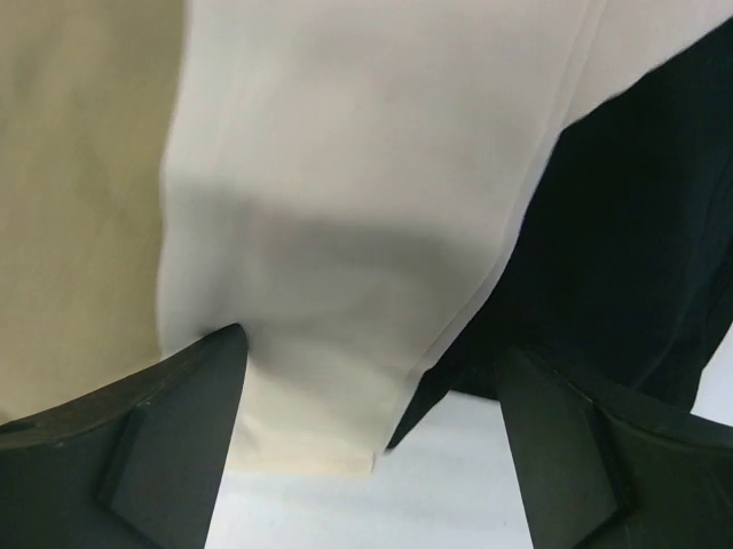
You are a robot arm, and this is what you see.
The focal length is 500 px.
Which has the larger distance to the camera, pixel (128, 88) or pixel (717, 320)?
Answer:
Pixel (717, 320)
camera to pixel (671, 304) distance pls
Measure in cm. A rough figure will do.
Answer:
14 cm
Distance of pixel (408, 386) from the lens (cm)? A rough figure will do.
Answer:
15 cm
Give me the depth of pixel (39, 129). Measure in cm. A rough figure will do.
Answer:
10 cm
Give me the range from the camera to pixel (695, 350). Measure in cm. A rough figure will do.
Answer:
17 cm
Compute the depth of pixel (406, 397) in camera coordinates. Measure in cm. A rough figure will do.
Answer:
16 cm
